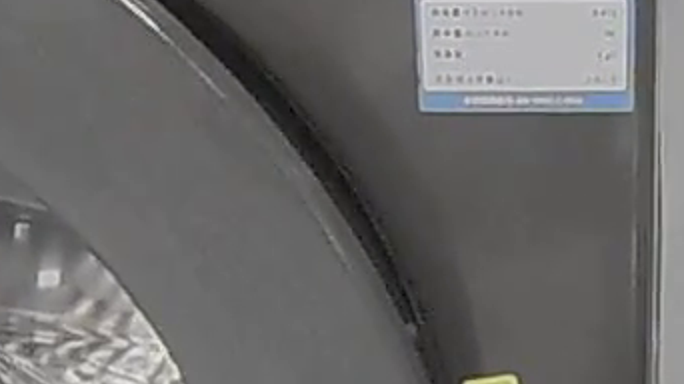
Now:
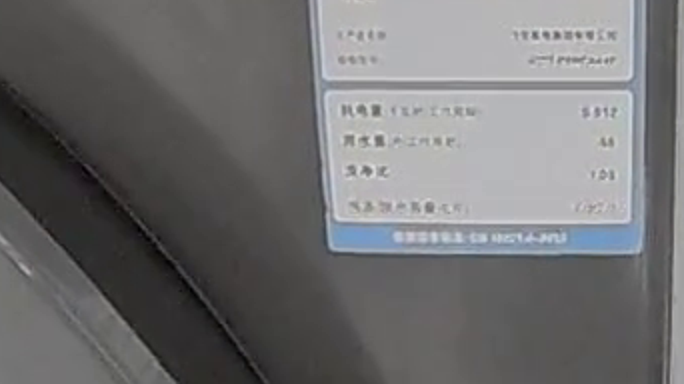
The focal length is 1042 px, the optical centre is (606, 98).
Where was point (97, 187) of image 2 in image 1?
[253, 72]
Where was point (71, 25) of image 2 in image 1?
out of view
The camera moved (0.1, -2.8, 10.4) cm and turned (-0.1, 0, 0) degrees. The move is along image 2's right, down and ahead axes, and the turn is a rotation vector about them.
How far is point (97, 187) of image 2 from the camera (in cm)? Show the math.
Same point in image 1: (253, 72)
Lens distortion: too large to triangulate
Depth ≈ 21.5 cm
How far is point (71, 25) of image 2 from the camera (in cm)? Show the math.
Same point in image 1: out of view, so can't triangulate
Depth ≈ 20.6 cm
